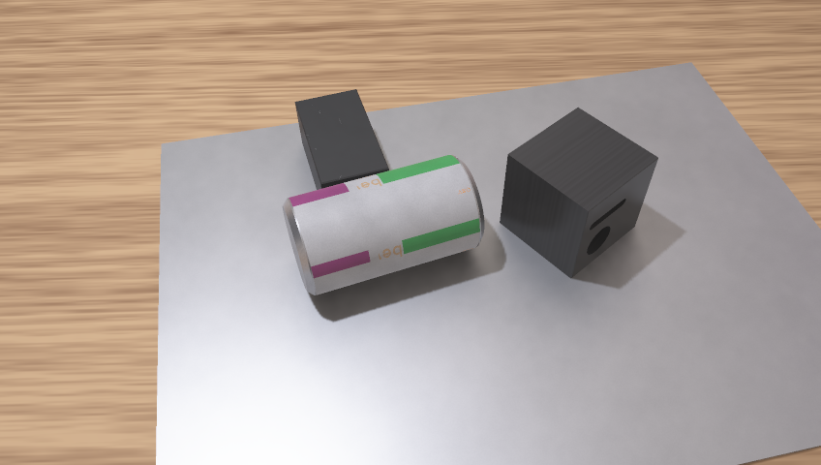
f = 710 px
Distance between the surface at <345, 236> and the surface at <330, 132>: 113 mm
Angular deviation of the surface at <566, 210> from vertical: 0 deg
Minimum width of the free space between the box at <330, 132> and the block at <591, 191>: 80 mm
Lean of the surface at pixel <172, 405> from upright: 90 deg
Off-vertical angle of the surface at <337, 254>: 32 deg
